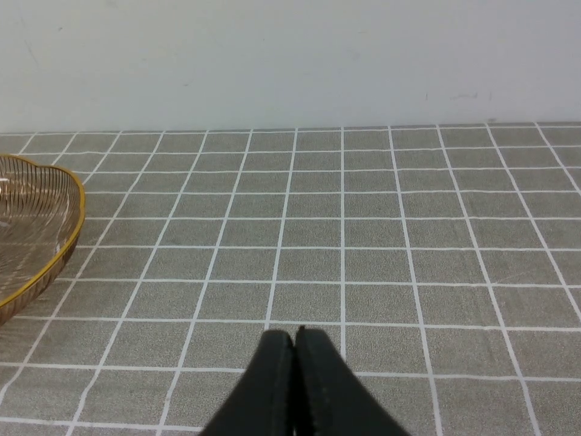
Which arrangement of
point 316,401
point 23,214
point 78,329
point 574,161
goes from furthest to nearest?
point 574,161, point 23,214, point 78,329, point 316,401

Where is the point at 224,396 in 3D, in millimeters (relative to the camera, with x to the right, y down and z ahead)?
(-36, 98, 300)

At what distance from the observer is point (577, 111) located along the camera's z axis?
55.7cm

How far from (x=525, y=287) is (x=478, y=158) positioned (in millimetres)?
180

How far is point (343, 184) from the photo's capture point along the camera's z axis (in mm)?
484

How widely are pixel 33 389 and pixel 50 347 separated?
1.23 inches

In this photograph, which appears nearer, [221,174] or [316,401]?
[316,401]

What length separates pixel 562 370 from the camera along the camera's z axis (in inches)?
11.86

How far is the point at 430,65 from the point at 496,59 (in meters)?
0.061

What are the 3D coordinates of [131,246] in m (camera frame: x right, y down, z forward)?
(-0.124, 0.022, 0.424)

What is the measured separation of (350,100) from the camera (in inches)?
22.31

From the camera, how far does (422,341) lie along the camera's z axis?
1.066 feet

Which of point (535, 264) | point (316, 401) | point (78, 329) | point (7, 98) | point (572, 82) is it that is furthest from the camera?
point (7, 98)

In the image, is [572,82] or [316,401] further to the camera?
[572,82]

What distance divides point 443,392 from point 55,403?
21.3 cm

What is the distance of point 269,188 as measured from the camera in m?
0.486

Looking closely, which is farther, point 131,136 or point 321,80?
point 131,136

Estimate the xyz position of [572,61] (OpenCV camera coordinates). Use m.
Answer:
(0.265, -0.147, 0.529)

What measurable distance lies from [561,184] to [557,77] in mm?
135

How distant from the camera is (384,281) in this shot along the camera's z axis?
37.2 centimetres

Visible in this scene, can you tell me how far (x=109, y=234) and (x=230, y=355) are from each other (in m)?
0.175

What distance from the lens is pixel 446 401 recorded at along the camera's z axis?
0.289 m

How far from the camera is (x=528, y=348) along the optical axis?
316 mm
